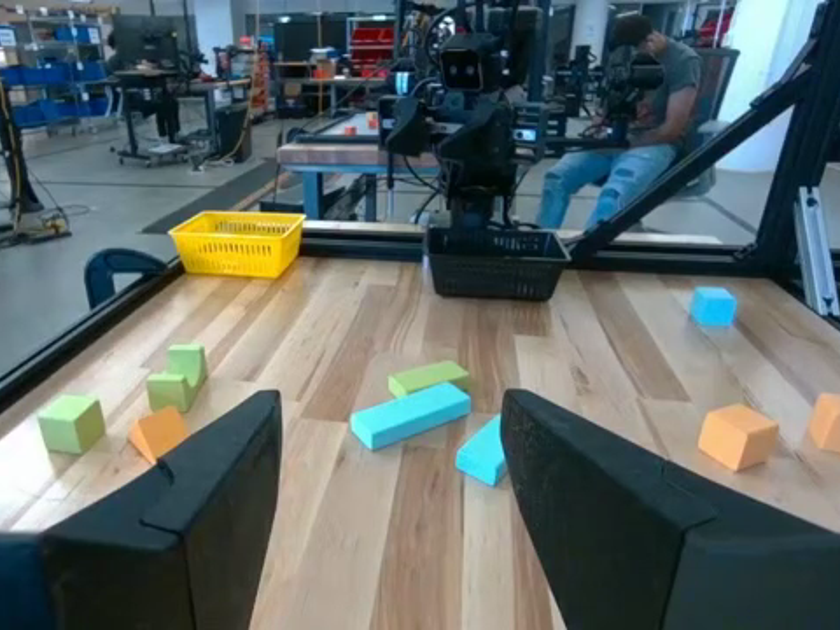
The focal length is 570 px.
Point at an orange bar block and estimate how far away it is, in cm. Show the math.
Position in the image: (160, 431)
Opposite edges: (137, 448), (181, 416)
Apparent size = √((181 − 137)² + (448 − 416)²) = 54 px
Actual size ≈ 3.5 cm
Depth = focal length × actual size / apparent size = 570 × 3.5 / 54 = 36.9 cm
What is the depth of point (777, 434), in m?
0.41
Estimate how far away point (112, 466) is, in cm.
38.1
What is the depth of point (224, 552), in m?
0.07
